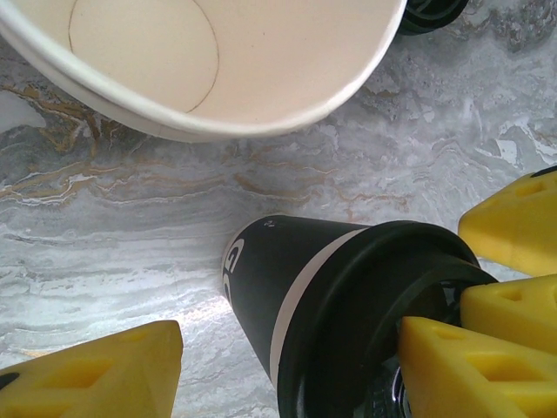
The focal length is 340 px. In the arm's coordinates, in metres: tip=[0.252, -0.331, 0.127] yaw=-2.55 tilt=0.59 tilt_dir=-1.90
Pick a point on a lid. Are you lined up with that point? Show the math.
Lid: pixel (365, 313)
Going straight down, the gripper lands at: (287, 338)
Gap right in the image ≈ 0.018 m
Gap up in the image ≈ 0.007 m
Image right, in the arm's axes = (cos(yaw), sin(yaw)) = (cos(-2.55), sin(-2.55)) = (-0.830, -0.558)
Image up, in the arm's axes = (-sin(yaw), cos(yaw)) = (0.558, -0.830)
Move = gap right × image right + gap up × image up = 0.018 × (-0.830, -0.558) + 0.007 × (0.558, -0.830) = (-0.011, -0.016) m
Goal = tip + move = (0.252, -0.331) + (-0.011, -0.016) = (0.241, -0.347) m
Distance to move = √((-0.011)² + (-0.016)²) = 0.019 m
Lined up (within 0.02 m)? 0.019 < 0.02, so yes
